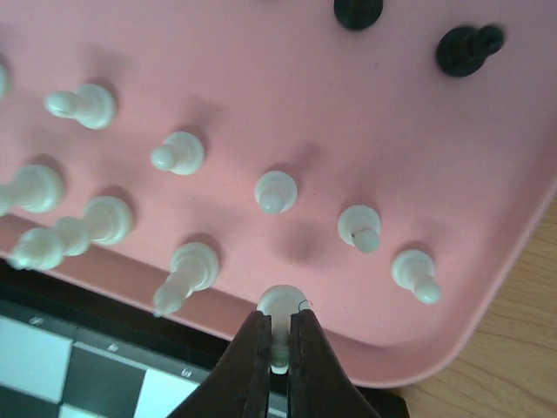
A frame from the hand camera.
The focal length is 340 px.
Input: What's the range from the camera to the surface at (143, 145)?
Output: Approximately 13.0cm
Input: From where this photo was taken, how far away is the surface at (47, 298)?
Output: Approximately 13.8cm
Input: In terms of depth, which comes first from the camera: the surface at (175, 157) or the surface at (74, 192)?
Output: The surface at (175, 157)
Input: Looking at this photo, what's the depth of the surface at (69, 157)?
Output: Approximately 13.3cm
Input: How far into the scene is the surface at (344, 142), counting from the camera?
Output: Approximately 12.4cm
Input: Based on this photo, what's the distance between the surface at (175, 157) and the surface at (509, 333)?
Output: Approximately 15.0cm
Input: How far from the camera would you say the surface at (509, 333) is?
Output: Approximately 14.0cm
